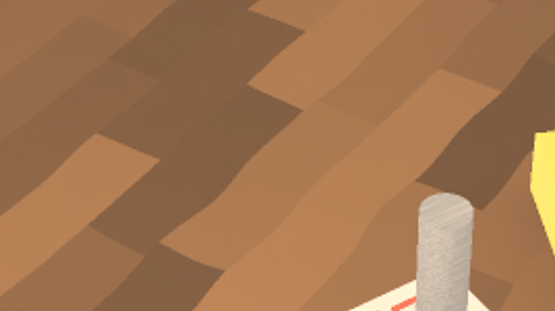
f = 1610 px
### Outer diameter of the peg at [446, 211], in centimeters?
1.0 cm

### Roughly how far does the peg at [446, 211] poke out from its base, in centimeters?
4.3 cm

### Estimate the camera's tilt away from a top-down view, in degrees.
50 degrees

